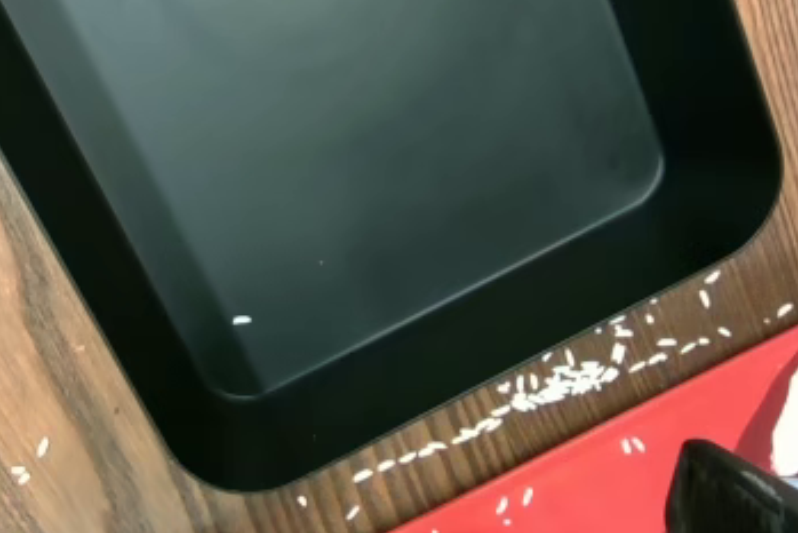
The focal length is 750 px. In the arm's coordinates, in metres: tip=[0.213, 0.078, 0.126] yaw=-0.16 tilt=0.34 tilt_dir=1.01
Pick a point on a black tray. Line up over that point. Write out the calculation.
Black tray: pixel (346, 44)
Going straight down, the gripper lands at: (248, 263)
Gap right in the picture ≈ 0.029 m
Gap up in the picture ≈ 0.066 m
Picture right, in the arm's axes = (cos(yaw), sin(yaw)) = (cos(-0.16), sin(-0.16)) = (0.987, -0.159)
Picture up, in the arm's axes = (-sin(yaw), cos(yaw)) = (0.159, 0.987)
Move = gap right × picture right + gap up × picture up = 0.029 × (0.987, -0.159) + 0.066 × (0.159, 0.987) = (0.039, 0.061) m
Goal = tip + move = (0.213, 0.078) + (0.039, 0.061) = (0.252, 0.139) m
Distance to move = √(0.039² + 0.061²) = 0.072 m
Lined up to begin with (within 0.02 m)? 0.072 ≥ 0.02, so no
